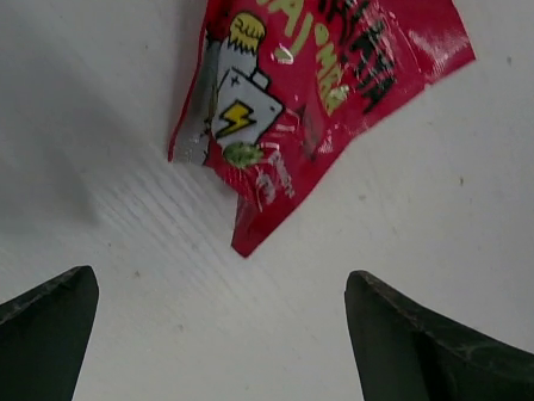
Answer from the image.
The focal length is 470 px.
To line up with the red packet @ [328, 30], the gripper must shift right.
Along where the gripper points, the separation between its tips and the red packet is 0.045 metres.
